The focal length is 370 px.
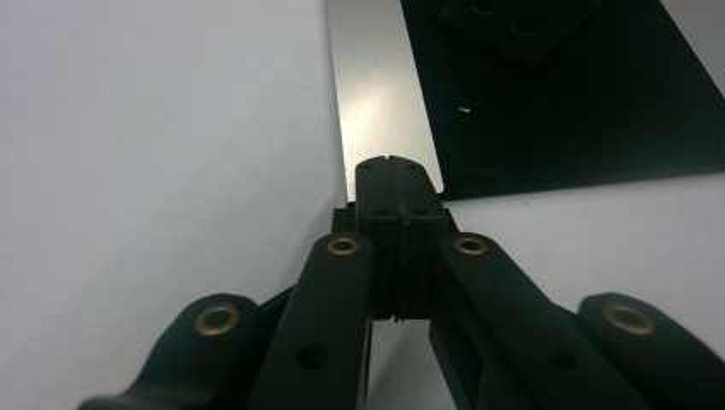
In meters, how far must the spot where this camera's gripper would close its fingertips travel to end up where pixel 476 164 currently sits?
0.029

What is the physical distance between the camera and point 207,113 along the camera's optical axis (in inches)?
5.01

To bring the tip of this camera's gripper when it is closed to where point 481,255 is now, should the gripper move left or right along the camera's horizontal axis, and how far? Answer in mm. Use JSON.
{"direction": "right", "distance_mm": 18}

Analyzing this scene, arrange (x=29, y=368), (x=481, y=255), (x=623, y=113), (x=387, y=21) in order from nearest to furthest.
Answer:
(x=481, y=255)
(x=29, y=368)
(x=623, y=113)
(x=387, y=21)

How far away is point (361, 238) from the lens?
0.075m

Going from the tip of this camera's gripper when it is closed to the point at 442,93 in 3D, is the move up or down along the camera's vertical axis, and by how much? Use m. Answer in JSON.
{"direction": "up", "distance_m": 0.033}

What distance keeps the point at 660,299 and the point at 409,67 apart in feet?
0.339

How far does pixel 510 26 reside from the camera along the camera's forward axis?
0.136m

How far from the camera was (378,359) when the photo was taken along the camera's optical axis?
9.5cm

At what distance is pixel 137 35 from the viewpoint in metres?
0.143

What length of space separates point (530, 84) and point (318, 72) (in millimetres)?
74

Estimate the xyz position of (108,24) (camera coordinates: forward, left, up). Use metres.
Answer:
(0.145, 0.100, 0.071)

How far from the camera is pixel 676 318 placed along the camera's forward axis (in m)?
0.100

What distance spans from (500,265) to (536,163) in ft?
0.194

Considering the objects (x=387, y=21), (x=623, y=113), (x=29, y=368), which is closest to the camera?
(x=29, y=368)

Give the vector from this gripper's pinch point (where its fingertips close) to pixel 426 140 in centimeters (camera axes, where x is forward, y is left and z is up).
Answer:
(0.5, -1.5, 1.5)

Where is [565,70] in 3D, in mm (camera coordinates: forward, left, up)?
(129, -71, 47)

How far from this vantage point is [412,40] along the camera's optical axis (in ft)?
0.447

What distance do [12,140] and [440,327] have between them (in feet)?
0.481

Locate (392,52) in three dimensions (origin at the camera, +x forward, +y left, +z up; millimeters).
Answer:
(133, -11, 55)

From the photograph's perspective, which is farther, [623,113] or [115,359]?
[623,113]

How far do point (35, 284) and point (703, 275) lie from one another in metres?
0.188

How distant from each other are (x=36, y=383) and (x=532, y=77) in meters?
0.169

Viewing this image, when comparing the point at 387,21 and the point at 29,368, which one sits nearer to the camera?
the point at 29,368

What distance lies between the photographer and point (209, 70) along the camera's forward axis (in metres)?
0.135

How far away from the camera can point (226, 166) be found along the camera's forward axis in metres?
0.119

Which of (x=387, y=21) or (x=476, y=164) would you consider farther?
(x=387, y=21)
